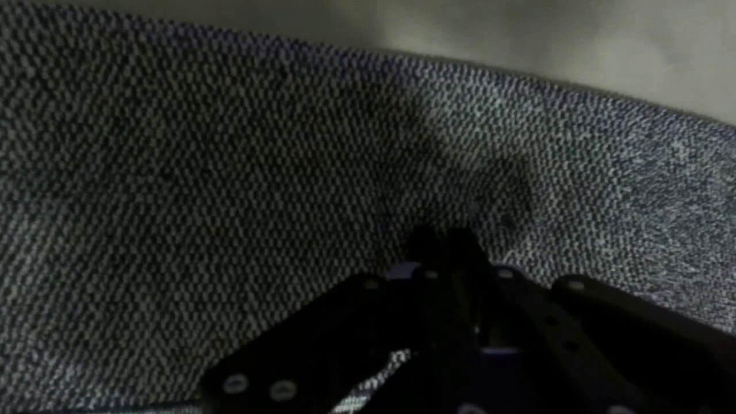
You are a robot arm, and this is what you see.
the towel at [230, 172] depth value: 15 cm.
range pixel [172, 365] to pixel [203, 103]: 10 cm.
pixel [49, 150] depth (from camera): 14 cm.
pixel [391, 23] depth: 17 cm.
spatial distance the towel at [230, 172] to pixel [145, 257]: 4 cm.
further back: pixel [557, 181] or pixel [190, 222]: Pixel [557, 181].
